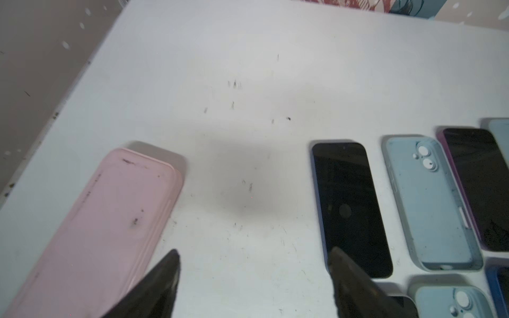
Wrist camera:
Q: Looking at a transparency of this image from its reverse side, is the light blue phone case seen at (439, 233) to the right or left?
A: left
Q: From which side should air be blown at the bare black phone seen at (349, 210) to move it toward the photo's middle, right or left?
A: right
